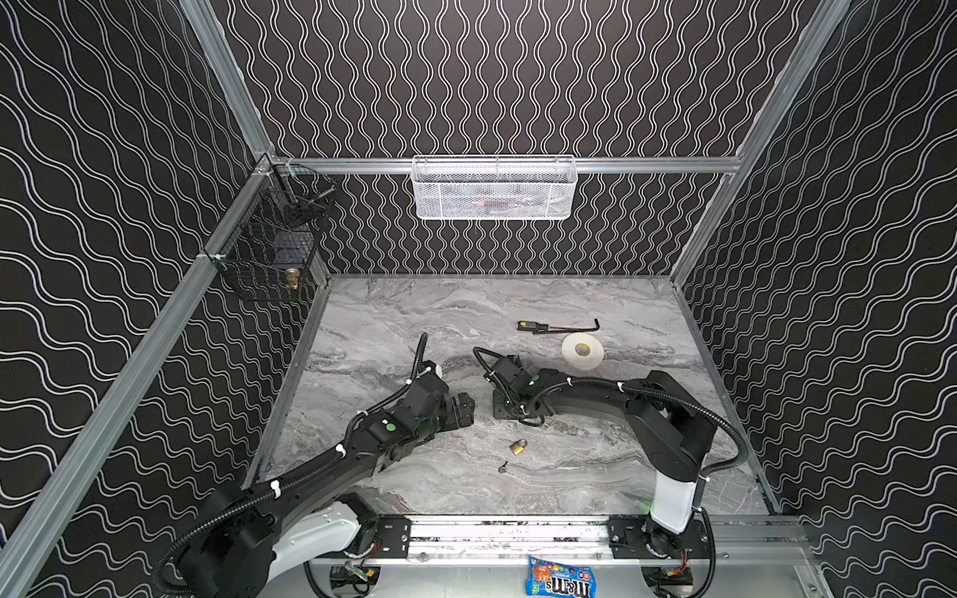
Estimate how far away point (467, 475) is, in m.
0.835
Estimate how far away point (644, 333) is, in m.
1.088
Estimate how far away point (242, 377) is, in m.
0.856
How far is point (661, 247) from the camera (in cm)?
117.3
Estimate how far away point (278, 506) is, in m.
0.440
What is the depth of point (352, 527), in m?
0.622
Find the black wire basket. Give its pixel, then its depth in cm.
(267, 247), 95.6 cm
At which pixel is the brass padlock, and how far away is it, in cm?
(517, 447), 86.6 cm
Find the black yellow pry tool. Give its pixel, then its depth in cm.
(535, 327), 106.9 cm
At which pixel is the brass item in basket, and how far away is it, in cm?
(292, 274), 82.0 cm
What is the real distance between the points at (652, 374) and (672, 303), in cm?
72.1
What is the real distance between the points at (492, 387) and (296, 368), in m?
0.635
